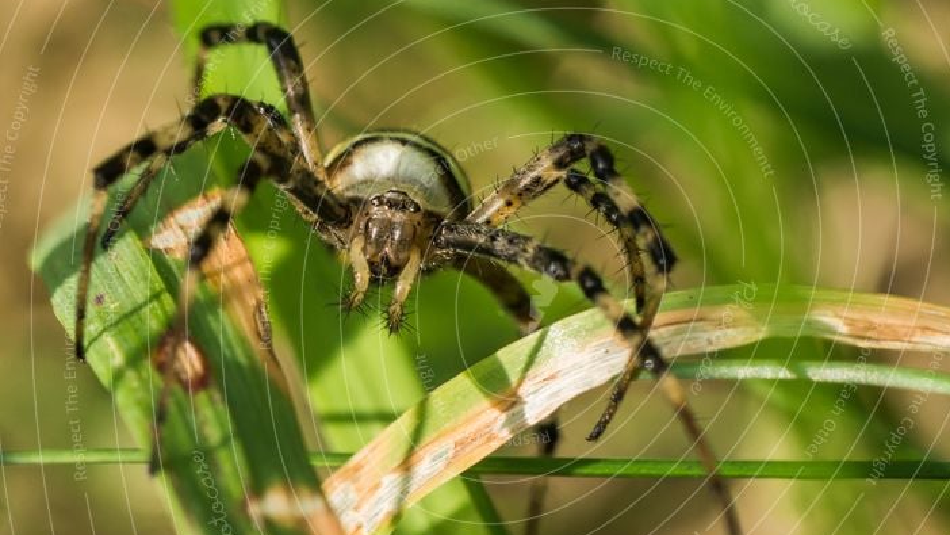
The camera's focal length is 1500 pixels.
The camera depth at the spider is 0.089 meters.
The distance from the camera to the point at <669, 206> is 0.094 meters.
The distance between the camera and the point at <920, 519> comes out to 0.088 meters.
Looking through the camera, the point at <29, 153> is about 0.091 meters away.
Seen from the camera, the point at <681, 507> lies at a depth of 0.097 meters.
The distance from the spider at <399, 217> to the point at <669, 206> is 0.017 meters.
